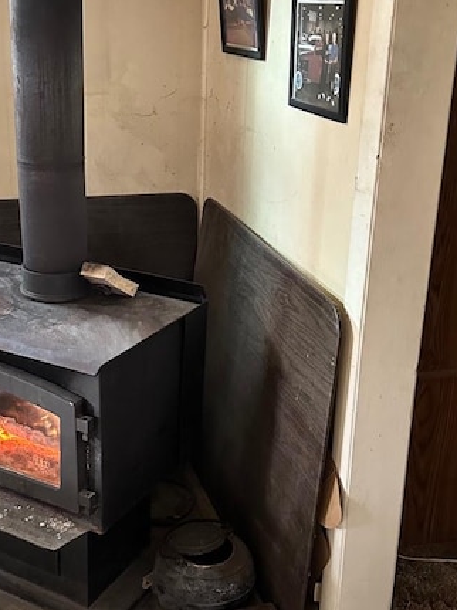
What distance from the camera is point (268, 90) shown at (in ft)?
6.53

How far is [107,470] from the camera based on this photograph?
1697 millimetres

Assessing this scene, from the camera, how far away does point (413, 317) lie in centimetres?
163

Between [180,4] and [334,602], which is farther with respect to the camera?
[180,4]

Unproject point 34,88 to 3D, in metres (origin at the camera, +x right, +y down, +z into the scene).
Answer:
(-0.42, -0.47, 1.74)

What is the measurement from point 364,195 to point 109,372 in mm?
598

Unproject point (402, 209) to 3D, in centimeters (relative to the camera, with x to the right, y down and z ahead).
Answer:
(32, -18, 155)

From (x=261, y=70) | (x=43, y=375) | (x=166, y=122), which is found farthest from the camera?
(x=166, y=122)

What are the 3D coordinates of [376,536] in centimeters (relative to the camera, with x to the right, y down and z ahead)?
(31, 49, 176)

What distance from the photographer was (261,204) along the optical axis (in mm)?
2085

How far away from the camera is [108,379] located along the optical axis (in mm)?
1619

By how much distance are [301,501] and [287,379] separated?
0.27 metres

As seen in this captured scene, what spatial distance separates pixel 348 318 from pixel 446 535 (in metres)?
0.92

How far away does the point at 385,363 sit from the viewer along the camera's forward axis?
1.65 meters

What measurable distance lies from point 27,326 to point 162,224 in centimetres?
86

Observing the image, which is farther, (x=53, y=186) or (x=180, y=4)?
(x=180, y=4)

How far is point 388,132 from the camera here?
1502mm

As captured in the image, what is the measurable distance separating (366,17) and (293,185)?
1.51 ft

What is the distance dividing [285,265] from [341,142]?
0.35m

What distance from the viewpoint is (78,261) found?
1.89 m

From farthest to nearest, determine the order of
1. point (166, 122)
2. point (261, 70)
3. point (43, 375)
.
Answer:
point (166, 122), point (261, 70), point (43, 375)

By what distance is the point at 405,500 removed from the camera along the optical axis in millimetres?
2193
